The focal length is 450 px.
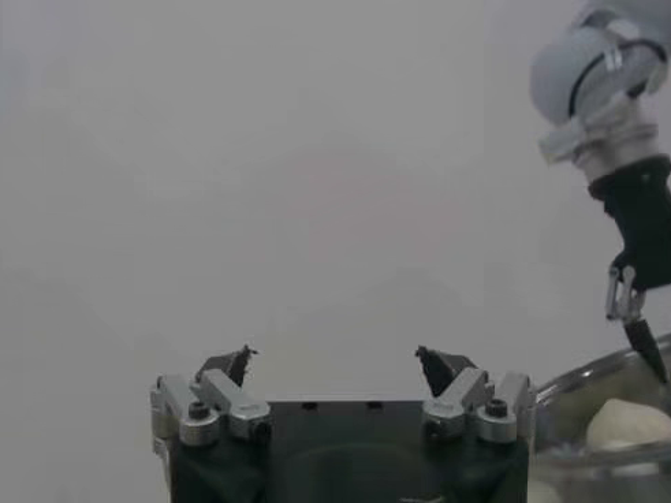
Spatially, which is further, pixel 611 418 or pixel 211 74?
pixel 211 74

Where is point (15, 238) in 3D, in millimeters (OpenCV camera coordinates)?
(-402, -16, 540)

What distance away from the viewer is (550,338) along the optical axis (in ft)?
2.195

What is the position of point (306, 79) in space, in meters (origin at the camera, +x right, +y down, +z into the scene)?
(-0.041, -0.236, 0.624)

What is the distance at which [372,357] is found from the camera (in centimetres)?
61.2

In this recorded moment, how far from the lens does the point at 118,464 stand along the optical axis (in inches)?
21.38

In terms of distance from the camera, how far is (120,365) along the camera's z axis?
55.3 cm

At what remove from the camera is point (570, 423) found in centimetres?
48.0

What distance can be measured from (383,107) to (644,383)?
452 mm

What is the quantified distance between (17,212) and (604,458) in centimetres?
64.5

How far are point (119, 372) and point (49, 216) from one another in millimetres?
216

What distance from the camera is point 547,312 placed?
26.25 inches

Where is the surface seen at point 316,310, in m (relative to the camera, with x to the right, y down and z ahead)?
(-0.027, 0.080, 0.604)

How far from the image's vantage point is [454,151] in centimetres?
65.2

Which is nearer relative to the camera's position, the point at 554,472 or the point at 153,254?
the point at 554,472

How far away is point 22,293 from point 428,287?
53.1cm

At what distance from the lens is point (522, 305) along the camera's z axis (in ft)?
2.167

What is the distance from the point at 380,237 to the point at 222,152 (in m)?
0.243

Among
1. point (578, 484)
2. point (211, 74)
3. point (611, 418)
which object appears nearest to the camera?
point (578, 484)

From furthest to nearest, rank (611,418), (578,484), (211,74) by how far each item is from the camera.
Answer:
(211,74) > (611,418) > (578,484)

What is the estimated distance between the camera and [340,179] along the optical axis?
623mm

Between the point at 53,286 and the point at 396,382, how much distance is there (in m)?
0.461

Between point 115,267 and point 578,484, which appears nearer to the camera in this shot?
point 578,484
